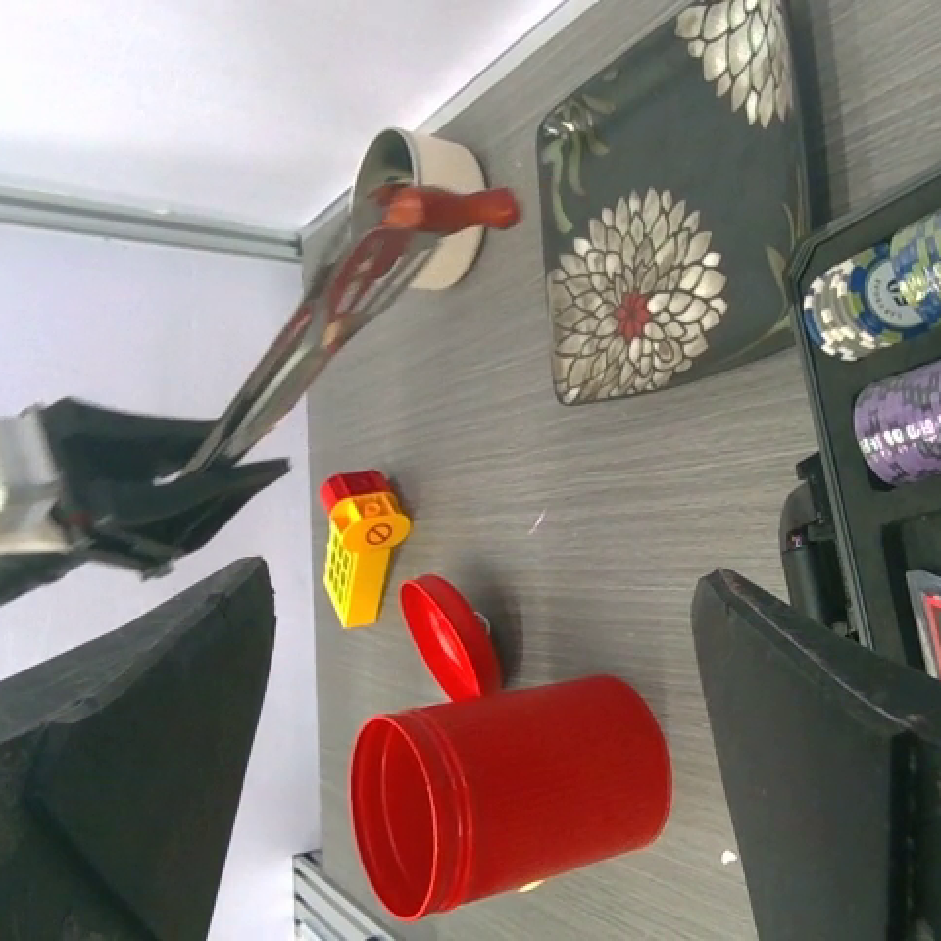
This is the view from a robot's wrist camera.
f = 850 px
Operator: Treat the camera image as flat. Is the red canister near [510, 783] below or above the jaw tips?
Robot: Below
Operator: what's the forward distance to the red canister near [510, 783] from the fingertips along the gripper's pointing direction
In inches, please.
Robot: 3.0 in
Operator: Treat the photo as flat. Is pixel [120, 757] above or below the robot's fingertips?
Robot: Below
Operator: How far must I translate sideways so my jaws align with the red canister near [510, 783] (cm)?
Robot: Right: 1.0 cm
